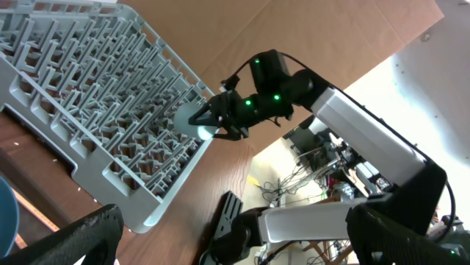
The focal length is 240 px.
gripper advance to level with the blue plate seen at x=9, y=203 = 15.9 cm.
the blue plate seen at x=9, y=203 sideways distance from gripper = 29.0 cm to the left.
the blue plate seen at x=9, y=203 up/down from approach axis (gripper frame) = 14.1 cm down.
